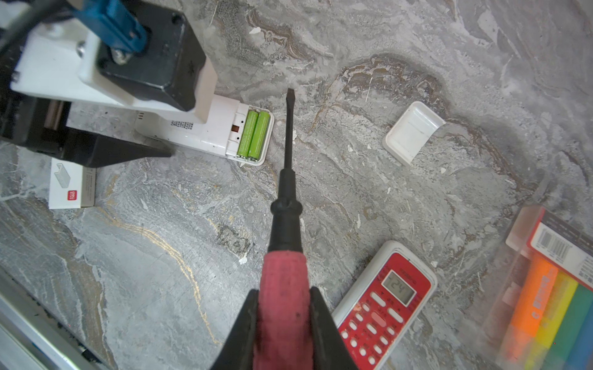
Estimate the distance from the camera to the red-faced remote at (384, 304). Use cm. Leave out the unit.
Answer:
17.7
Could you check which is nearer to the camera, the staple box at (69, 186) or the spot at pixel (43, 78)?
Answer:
spot at pixel (43, 78)
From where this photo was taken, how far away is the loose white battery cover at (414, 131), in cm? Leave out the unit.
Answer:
20.7
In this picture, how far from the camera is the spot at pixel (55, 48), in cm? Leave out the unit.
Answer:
10.5
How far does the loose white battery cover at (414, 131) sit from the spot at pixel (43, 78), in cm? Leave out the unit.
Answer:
27.4
